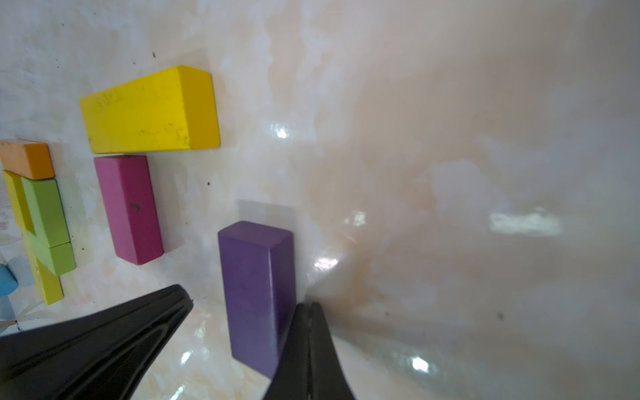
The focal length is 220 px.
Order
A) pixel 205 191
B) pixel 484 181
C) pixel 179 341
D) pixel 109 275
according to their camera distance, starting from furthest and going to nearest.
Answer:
pixel 109 275
pixel 179 341
pixel 205 191
pixel 484 181

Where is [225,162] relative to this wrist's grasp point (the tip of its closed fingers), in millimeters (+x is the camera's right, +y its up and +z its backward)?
(-42, 64, -11)

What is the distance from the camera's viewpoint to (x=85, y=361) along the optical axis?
0.076 metres

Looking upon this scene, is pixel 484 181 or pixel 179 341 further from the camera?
pixel 179 341

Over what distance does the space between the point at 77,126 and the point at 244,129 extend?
169 millimetres

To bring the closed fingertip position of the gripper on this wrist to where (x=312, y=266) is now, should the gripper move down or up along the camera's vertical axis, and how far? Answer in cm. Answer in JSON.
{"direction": "up", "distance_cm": 2.2}

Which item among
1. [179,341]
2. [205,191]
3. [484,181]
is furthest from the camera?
[179,341]

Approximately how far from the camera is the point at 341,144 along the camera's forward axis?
0.079m

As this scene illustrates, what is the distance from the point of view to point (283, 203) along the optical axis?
0.096m

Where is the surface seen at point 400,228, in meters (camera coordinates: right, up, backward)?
(0.030, -0.011, -0.076)

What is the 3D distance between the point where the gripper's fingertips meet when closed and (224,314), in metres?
0.065

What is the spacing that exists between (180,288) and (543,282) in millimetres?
135

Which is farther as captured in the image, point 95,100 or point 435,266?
point 95,100

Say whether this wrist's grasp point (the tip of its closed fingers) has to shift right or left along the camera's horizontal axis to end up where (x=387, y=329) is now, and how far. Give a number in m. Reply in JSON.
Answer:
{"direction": "right", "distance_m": 0.028}

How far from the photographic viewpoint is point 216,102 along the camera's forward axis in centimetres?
10.1

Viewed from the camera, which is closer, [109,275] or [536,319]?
[536,319]

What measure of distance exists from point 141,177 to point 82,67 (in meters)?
0.091

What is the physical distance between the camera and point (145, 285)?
170mm

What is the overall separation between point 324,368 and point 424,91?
0.079 metres

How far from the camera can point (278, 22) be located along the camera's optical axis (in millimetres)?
81

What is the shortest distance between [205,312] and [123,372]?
0.151ft

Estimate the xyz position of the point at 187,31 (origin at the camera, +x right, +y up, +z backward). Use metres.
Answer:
(-0.057, 0.068, -0.101)

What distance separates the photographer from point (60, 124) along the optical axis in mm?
183

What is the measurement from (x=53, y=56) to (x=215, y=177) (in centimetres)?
17.8

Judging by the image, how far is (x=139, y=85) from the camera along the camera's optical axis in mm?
98

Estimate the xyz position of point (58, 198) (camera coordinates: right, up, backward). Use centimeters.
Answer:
(-24.1, -0.5, -21.1)

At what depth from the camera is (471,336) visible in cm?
7.3
